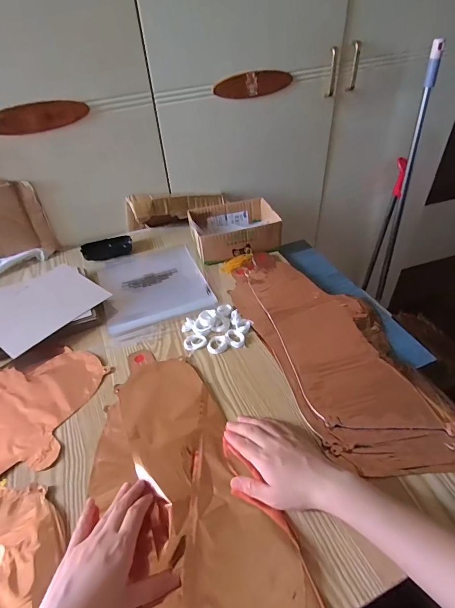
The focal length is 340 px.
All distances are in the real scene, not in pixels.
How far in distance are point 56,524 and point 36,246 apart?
62.9 centimetres

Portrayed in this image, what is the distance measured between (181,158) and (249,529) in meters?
0.769

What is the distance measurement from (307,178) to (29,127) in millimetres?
704

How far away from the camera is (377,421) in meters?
0.465

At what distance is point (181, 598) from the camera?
1.100 ft

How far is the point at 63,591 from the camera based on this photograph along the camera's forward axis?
306mm

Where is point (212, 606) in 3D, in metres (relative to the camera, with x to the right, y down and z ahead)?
(-0.015, 0.290, 0.331)

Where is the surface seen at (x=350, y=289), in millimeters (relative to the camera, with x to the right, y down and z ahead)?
(249, -29, 695)

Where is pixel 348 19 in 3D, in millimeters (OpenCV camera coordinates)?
(279, -658, 796)

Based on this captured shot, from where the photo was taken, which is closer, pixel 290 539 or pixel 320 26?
pixel 290 539

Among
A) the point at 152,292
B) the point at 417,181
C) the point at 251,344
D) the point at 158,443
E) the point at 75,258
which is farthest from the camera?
the point at 417,181

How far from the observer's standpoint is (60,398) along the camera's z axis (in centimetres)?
51.7

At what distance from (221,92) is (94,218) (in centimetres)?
41.5

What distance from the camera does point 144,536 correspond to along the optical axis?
375 mm

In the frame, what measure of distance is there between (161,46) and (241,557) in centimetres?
85.4

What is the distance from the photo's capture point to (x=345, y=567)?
0.351m

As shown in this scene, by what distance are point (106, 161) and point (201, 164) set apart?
0.228 meters

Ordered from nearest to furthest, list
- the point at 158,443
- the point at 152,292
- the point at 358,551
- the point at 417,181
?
the point at 358,551 < the point at 158,443 < the point at 152,292 < the point at 417,181

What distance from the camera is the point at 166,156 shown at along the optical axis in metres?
0.818

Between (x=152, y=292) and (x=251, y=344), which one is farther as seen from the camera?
(x=152, y=292)

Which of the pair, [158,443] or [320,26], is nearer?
[158,443]

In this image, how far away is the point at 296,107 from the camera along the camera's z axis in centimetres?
84.6

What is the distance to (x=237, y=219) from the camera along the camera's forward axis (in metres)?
0.822
